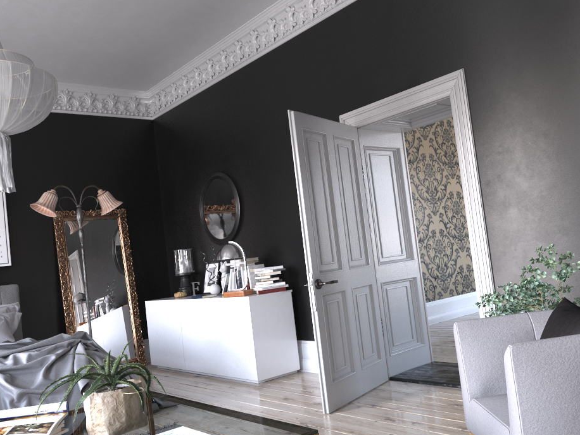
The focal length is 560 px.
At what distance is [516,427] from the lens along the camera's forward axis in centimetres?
205

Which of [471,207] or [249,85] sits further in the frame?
[249,85]

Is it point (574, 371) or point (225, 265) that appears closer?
point (574, 371)

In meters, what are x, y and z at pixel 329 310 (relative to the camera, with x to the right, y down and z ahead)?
(0.32, 0.75, 4.50)

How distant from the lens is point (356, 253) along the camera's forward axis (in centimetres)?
498

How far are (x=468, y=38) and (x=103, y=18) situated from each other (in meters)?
3.71

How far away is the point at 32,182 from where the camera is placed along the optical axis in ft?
23.9

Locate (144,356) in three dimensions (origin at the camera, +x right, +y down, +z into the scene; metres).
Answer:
(-2.00, 1.90, 7.70)

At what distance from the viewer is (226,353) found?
5994 mm

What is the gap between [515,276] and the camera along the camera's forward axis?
13.5 ft

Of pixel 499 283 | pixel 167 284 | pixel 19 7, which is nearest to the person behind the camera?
pixel 499 283

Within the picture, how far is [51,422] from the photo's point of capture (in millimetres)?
2317

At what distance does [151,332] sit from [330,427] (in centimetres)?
403

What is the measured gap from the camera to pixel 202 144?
743 centimetres

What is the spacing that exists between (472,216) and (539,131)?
31.9 inches

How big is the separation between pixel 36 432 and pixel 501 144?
352cm

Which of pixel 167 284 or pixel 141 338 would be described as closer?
pixel 141 338

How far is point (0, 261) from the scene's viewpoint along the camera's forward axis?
689 cm

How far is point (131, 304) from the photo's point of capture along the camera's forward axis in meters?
7.73

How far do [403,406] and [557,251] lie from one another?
1598 millimetres

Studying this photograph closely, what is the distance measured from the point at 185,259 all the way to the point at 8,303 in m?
2.16

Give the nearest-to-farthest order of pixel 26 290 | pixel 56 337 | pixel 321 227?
pixel 321 227 < pixel 56 337 < pixel 26 290

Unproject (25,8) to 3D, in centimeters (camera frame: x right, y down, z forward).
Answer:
(-256, -202, 549)
